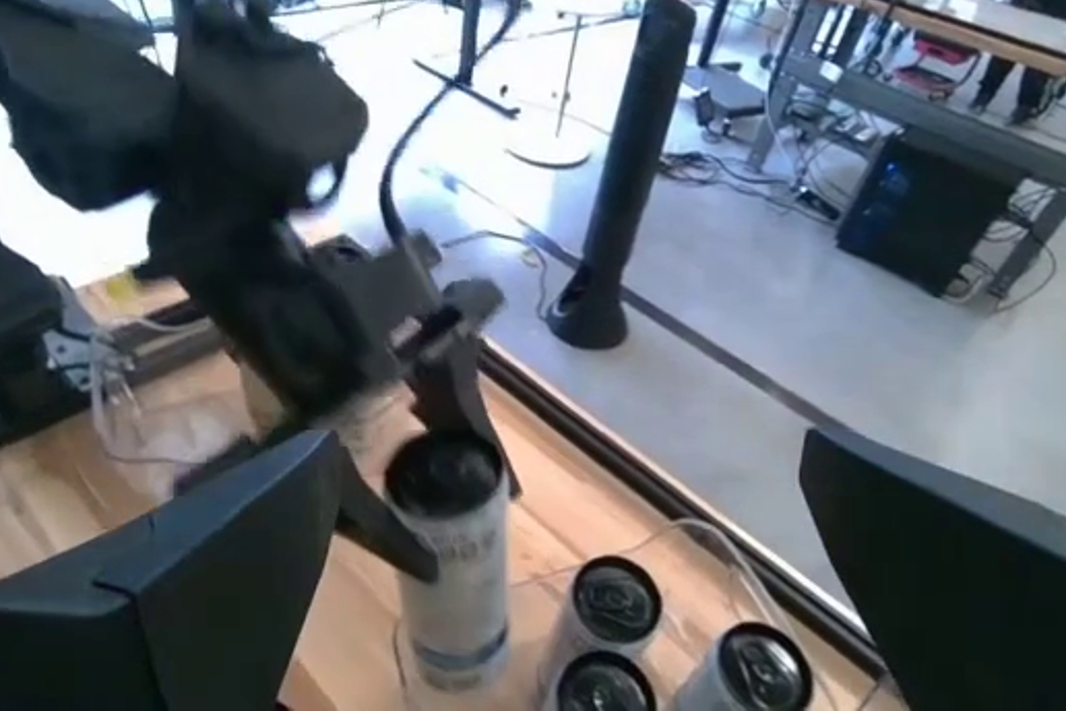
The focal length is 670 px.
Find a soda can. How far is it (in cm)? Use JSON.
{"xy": [593, 676], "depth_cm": 35.6}
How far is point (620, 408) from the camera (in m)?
1.907
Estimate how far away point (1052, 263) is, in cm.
288.5
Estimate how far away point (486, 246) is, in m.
2.428
